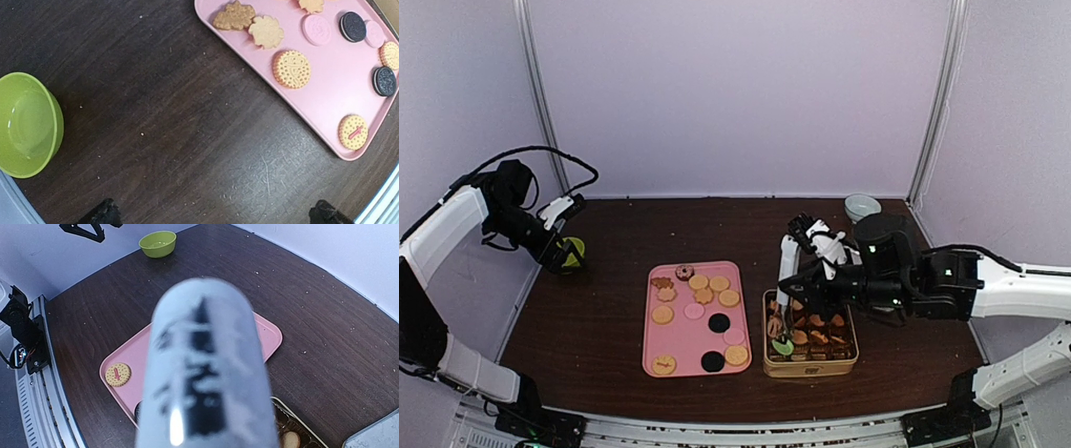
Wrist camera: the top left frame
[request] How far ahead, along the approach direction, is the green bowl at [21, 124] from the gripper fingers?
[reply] About 12.8 centimeters.
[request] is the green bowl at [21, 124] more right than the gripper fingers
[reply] No.
